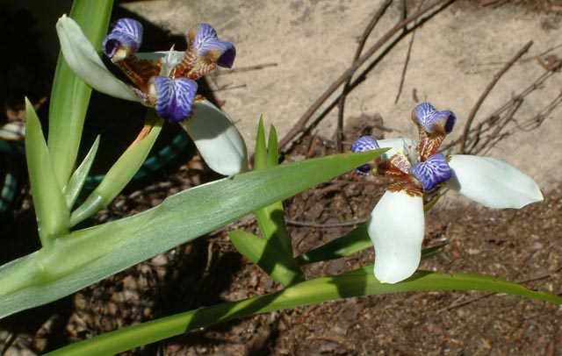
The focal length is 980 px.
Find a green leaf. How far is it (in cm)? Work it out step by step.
Position in the image: (271, 221)
Edges: (261, 117), (280, 282)
Apparent size = √((280 - 261)² + (282 - 117)²) = 166 px
Actual size ≈ 8.2 cm
Depth = focal length × actual size / apparent size = 980 × 8.2 / 166 = 48.4 cm
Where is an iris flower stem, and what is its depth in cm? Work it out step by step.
Position in the image: (120, 171)
Edges: (74, 225), (161, 119)
Apparent size = √((161 - 74)² + (225 - 119)²) = 137 px
Actual size ≈ 5.9 cm
Depth = focal length × actual size / apparent size = 980 × 5.9 / 137 = 42.2 cm
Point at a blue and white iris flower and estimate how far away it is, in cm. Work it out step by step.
Position in the image: (428, 183)
Edges: (369, 231), (488, 157)
Apparent size = √((488 - 369)² + (231 - 157)²) = 140 px
Actual size ≈ 6.4 cm
Depth = focal length × actual size / apparent size = 980 × 6.4 / 140 = 44.8 cm
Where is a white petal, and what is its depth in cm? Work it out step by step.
Position in the image: (492, 182)
Edges: (449, 165), (543, 198)
Apparent size = √((543 - 449)² + (198 - 165)²) = 100 px
Actual size ≈ 4.5 cm
Depth = focal length × actual size / apparent size = 980 × 4.5 / 100 = 44.1 cm
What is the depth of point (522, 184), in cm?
44.2
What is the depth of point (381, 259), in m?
0.425
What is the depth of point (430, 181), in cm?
43.7
